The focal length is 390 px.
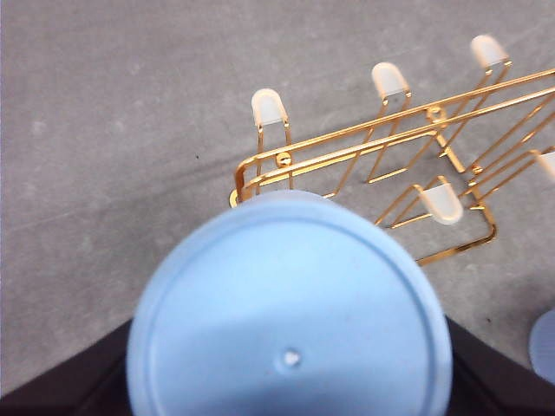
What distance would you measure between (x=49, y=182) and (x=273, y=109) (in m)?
0.259

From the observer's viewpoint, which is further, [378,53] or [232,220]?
[378,53]

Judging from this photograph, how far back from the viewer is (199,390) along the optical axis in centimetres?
7.9

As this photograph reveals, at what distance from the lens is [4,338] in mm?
329

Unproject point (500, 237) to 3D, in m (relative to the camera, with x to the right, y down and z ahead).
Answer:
(0.204, 0.028, 0.381)

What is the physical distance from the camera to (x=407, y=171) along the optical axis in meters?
0.403

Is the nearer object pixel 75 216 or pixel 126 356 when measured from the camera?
pixel 126 356

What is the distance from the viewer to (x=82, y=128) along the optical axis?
1.333ft

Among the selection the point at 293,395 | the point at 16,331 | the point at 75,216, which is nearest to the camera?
the point at 293,395

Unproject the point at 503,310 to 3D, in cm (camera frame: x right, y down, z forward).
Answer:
(19.1, 9.2, 35.4)

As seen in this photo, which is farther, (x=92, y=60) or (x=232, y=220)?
(x=92, y=60)

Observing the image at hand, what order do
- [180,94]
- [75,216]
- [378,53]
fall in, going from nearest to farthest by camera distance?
[75,216] → [180,94] → [378,53]

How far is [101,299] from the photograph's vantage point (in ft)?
1.130

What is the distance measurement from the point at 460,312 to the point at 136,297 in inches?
11.24

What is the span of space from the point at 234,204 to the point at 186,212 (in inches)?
1.80

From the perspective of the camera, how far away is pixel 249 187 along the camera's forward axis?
0.214 m

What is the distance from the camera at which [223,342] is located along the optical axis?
0.079 metres

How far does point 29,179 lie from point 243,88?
0.761 feet

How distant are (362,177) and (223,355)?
0.336 metres

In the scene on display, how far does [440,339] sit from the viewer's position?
0.080 meters

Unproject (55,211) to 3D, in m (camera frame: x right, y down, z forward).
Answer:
(-0.219, 0.004, 0.372)

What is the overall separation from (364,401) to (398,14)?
50.5 centimetres

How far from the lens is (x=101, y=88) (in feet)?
1.397
